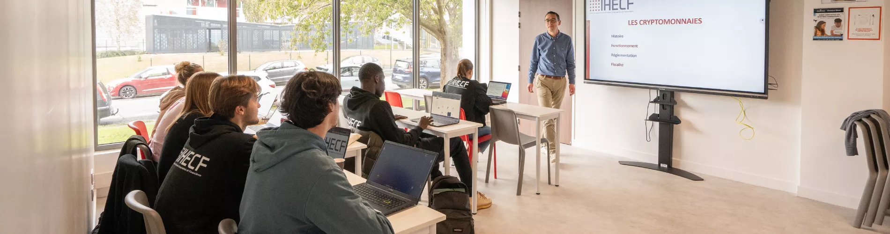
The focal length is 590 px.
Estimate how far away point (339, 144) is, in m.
2.996
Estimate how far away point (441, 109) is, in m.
4.312
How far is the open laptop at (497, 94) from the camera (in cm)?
530.9
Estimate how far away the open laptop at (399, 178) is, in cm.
232.4
